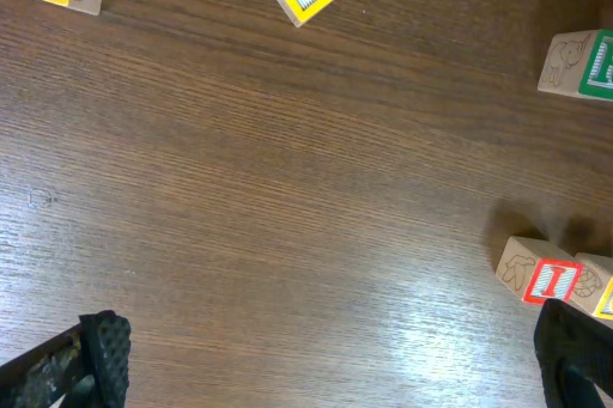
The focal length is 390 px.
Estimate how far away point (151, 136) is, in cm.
20.4
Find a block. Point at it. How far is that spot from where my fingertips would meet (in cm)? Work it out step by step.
Where the fingertips would meet: pixel (316, 330), depth ~ 9.5 cm
Block: pixel (598, 59), depth ~ 18.5 cm
Ahead = object depth - fingertip depth = 18.5 - 9.5 = 9.0 cm
Right of the fingertips ~ 13.4 cm
Down from the fingertips ~ -9.8 cm
Distance = sqrt(ahead**2 + right**2 + down**2) = sqrt(9.0**2 + 13.4**2 + (-9.8)**2) = 18.9 cm
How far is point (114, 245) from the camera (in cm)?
22.0
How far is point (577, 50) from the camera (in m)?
0.192
